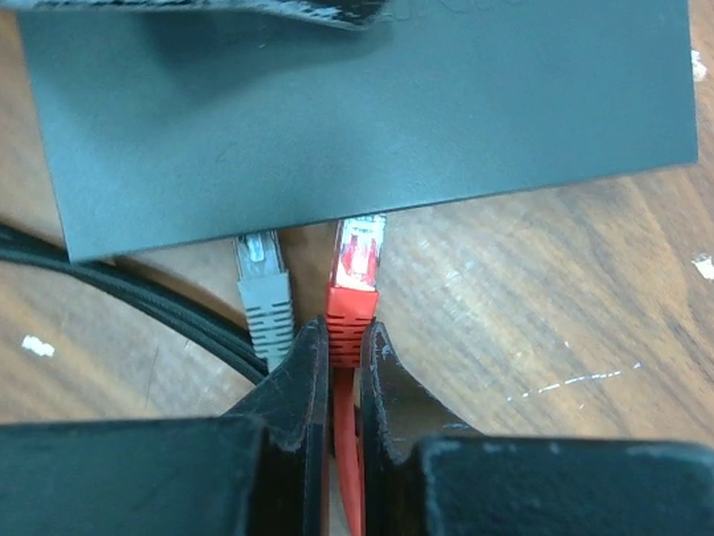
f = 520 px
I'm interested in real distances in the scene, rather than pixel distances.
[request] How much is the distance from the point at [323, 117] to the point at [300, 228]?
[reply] Approximately 39 mm.
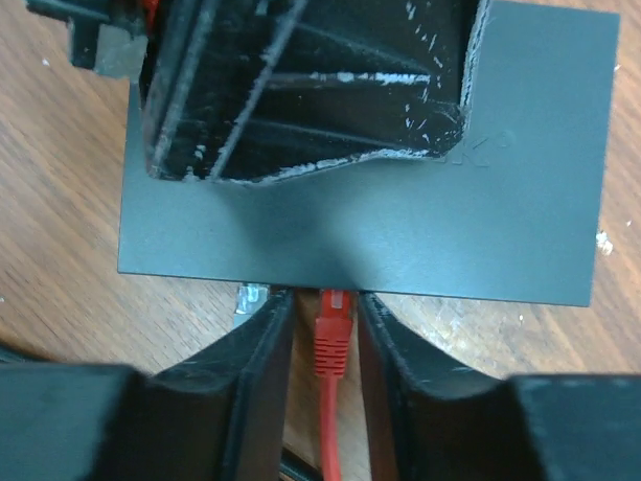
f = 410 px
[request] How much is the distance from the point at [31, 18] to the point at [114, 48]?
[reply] Approximately 125 mm.
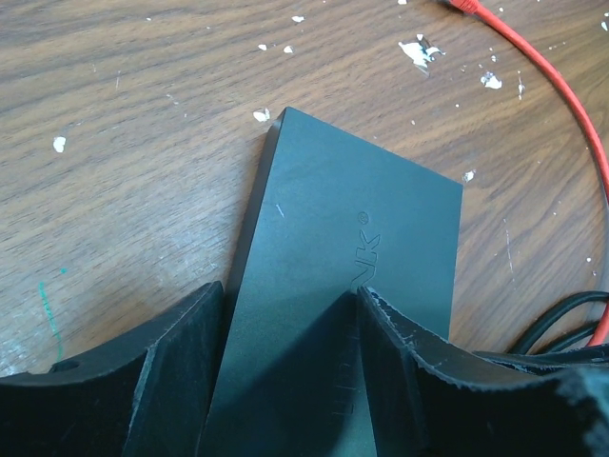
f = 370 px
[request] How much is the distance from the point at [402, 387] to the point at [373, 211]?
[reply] Approximately 91 mm.
